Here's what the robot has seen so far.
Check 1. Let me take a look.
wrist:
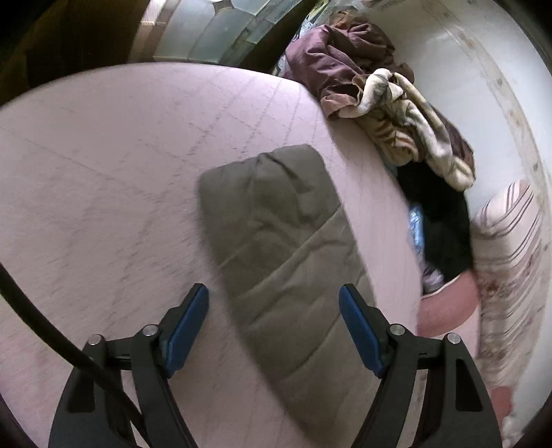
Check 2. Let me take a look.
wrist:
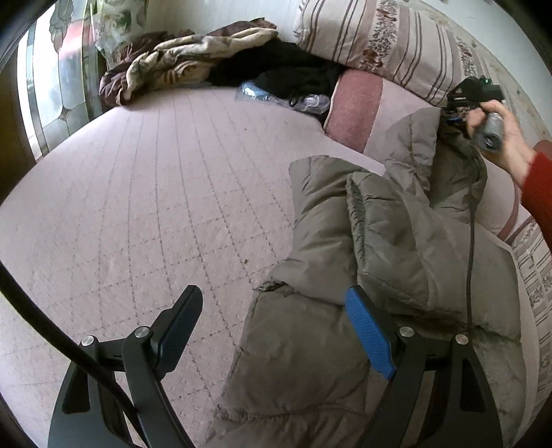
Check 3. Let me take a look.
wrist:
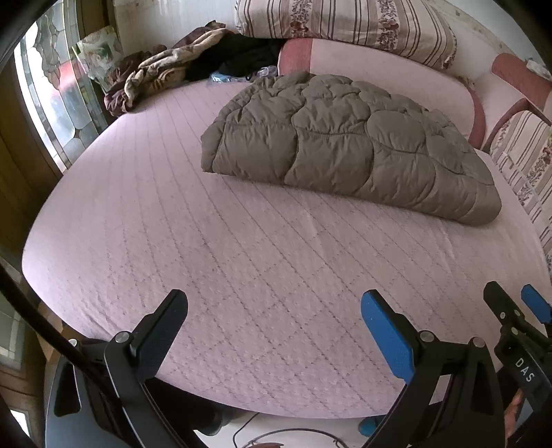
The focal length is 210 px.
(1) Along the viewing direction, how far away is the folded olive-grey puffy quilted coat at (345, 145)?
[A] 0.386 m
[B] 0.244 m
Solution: B
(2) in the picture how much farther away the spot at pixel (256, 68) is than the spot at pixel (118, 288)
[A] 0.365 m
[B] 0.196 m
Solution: A
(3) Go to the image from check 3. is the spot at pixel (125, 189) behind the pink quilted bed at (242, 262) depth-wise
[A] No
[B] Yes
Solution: B
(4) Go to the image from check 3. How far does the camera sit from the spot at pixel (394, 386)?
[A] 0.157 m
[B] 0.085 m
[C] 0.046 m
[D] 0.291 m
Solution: A
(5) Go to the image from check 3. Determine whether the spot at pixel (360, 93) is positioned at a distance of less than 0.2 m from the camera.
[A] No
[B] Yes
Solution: A
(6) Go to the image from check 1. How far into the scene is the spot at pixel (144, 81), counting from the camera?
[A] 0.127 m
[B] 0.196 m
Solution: A
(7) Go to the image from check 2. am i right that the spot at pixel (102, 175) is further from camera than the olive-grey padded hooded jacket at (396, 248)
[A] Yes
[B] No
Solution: A
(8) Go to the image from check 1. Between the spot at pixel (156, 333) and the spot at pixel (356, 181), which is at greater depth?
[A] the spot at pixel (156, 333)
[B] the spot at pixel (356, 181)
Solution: B
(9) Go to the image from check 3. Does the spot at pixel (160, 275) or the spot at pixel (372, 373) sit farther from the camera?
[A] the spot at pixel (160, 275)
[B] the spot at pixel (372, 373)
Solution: A
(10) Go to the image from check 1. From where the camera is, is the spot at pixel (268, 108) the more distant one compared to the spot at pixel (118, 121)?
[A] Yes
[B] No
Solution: A
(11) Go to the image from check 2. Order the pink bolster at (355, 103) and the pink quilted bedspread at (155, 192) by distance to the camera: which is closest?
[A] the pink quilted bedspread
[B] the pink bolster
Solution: A
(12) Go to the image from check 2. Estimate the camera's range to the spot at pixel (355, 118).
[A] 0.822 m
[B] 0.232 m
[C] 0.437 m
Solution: C
